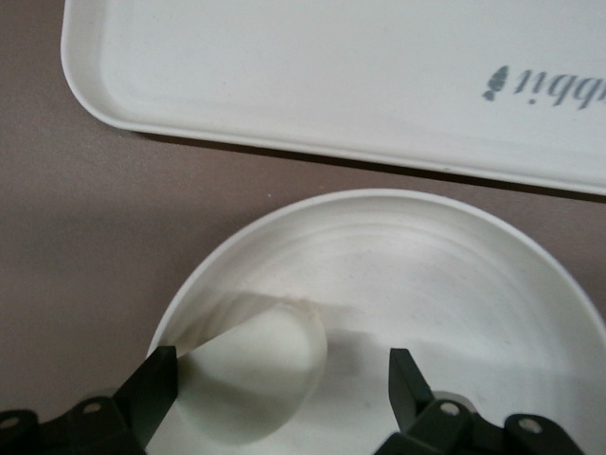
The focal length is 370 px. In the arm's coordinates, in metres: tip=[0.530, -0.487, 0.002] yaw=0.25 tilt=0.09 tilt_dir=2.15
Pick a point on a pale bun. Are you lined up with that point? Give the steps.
Pale bun: at (257, 380)
Where the gripper would land: (282, 370)
Gap right in the picture ~ -0.007 m
Gap up in the picture ~ 0.005 m (measured in the arm's xy plane; from this camera angle, the point appears below the landing spot)
Picture right, in the arm's axes = (cos(yaw), sin(yaw)) = (cos(0.25), sin(0.25)) = (0.969, 0.247)
Picture up, in the arm's axes = (-sin(yaw), cos(yaw)) = (-0.247, 0.969)
Move = gap right * picture right + gap up * picture up = -0.007 * (0.969, 0.247) + 0.005 * (-0.247, 0.969) = (-0.008, 0.003) m
New position = tip + move = (0.530, -0.487) + (-0.008, 0.003) = (0.522, -0.484) m
Length of the move = sqrt((-0.008)**2 + 0.003**2) = 0.009 m
Lined up (within 0.02 m)? 0.009 < 0.02, so yes
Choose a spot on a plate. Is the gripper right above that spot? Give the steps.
Plate: at (454, 285)
Where the gripper would land: (282, 370)
Gap right in the picture ~ 0.078 m
Gap up in the picture ~ 0.036 m
Picture right, in the arm's axes = (cos(yaw), sin(yaw)) = (cos(0.25), sin(0.25)) = (0.969, 0.247)
Picture up, in the arm's axes = (-sin(yaw), cos(yaw)) = (-0.247, 0.969)
Move = gap right * picture right + gap up * picture up = 0.078 * (0.969, 0.247) + 0.036 * (-0.247, 0.969) = (0.067, 0.054) m
New position = tip + move = (0.530, -0.487) + (0.067, 0.054) = (0.597, -0.433) m
Length of the move = sqrt(0.067**2 + 0.054**2) = 0.086 m
Lined up (within 0.02 m)? 0.086 >= 0.02, so no
